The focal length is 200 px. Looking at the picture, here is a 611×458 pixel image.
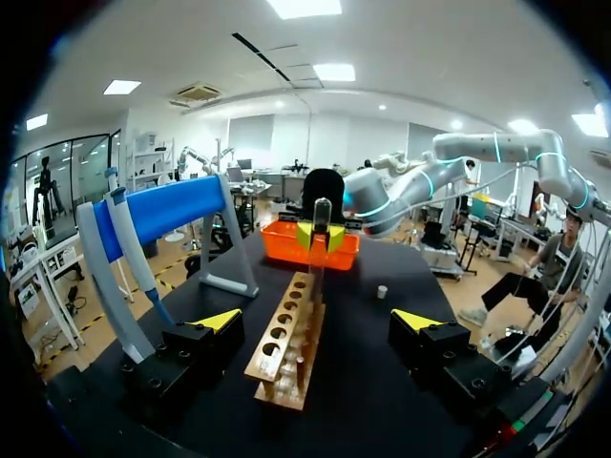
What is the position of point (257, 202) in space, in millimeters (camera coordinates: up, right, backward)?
(905, -1452, -4877)

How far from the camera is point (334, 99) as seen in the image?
3559 millimetres

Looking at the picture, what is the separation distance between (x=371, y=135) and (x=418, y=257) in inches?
191.95

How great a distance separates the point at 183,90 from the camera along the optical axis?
7.823 feet

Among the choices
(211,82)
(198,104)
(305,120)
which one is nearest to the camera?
(211,82)

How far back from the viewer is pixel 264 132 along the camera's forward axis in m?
5.22

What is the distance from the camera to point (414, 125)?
4251 millimetres

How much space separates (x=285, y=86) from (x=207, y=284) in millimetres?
4038

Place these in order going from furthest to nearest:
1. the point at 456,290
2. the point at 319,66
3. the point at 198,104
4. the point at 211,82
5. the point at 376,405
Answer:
the point at 198,104
the point at 211,82
the point at 319,66
the point at 456,290
the point at 376,405

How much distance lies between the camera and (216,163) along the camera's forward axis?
9.395 ft

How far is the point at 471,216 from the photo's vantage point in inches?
75.22

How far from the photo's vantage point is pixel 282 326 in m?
0.26

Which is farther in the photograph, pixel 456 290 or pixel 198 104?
pixel 198 104

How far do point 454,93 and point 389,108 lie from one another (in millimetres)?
1729

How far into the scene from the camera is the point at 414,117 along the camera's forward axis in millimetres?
3790

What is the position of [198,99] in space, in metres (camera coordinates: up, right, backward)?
(2.994, -2.519, -3.034)

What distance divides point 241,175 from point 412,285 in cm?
234.7

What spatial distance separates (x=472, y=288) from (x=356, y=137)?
4.40 metres

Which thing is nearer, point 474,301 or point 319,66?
point 474,301

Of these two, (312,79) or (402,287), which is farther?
(312,79)

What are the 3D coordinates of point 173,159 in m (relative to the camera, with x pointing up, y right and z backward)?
(1.873, -3.358, -3.658)

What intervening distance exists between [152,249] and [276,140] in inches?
178.38

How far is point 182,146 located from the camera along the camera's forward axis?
159.59 inches
